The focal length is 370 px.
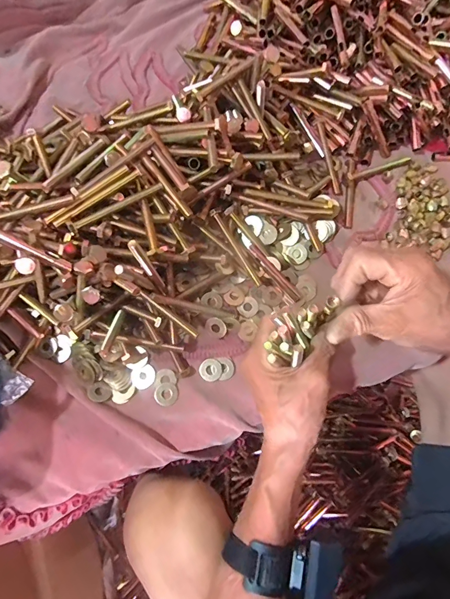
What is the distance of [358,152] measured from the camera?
0.50 meters

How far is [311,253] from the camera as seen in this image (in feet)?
1.47

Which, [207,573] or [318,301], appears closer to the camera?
[207,573]

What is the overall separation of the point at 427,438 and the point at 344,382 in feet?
0.73

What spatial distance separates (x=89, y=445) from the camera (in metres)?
0.38

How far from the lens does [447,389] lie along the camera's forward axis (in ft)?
1.67

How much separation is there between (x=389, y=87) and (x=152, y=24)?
0.38 meters

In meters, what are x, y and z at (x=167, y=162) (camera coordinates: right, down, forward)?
(-0.063, -0.151, 0.406)

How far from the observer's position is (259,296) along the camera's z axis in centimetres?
43.4

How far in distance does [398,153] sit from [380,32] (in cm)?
14.8

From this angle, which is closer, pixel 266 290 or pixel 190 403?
pixel 190 403

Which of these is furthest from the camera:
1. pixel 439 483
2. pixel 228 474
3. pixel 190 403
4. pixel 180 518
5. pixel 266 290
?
pixel 228 474

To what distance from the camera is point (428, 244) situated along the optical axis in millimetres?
447

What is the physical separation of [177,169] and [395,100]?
296 millimetres

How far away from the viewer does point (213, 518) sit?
1.176 feet

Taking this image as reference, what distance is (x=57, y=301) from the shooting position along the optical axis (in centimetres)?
40.8

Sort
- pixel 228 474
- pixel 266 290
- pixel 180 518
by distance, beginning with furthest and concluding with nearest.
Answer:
pixel 228 474 > pixel 266 290 > pixel 180 518

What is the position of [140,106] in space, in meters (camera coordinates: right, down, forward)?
(-0.120, -0.274, 0.524)

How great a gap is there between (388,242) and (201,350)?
26.4cm

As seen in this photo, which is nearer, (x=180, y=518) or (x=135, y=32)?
(x=180, y=518)

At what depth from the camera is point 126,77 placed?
21.19 inches

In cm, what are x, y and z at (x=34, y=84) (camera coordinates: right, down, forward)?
(-27.5, -31.1, 53.2)

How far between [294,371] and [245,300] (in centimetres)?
12.4
